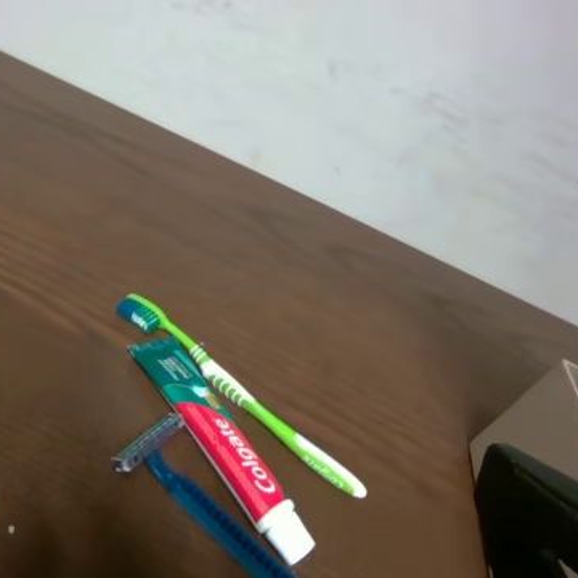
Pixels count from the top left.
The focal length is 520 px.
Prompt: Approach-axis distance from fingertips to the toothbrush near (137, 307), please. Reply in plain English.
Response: 224 mm ahead.

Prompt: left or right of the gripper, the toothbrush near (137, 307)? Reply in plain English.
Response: My answer: left.

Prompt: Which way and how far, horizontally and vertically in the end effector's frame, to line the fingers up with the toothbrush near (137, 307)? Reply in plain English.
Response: Move the gripper 51 mm to the left and 84 mm down.

